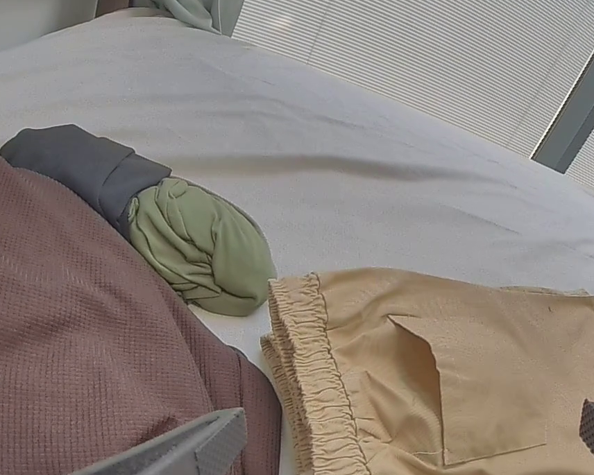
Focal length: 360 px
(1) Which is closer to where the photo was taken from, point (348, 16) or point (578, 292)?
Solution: point (578, 292)
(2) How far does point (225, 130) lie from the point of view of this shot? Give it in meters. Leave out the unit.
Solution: 0.493
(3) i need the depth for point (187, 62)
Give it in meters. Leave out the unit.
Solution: 0.696
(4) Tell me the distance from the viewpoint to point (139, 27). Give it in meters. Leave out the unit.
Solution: 0.773
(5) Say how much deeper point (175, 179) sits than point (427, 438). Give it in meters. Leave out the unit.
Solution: 0.138
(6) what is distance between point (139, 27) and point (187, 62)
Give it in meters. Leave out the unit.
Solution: 0.221
